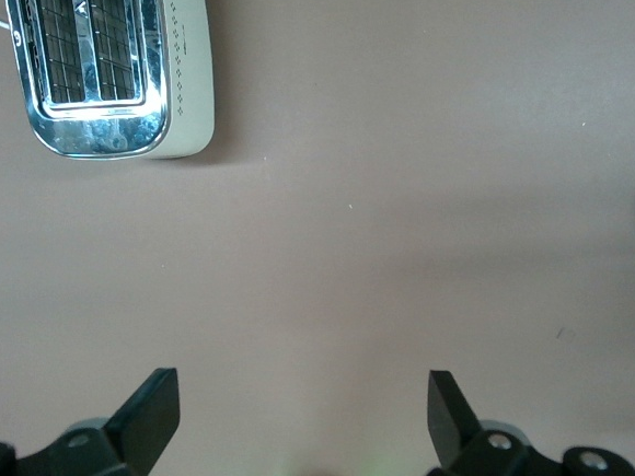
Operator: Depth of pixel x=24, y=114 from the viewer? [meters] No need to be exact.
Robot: 0.62
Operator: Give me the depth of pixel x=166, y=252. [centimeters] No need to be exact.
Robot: 65
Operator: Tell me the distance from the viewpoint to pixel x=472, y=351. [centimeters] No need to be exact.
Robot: 64
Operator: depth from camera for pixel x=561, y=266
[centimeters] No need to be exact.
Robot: 61
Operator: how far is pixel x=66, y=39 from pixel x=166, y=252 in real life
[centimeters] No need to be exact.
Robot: 30
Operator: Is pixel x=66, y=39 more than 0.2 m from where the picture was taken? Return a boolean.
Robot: True
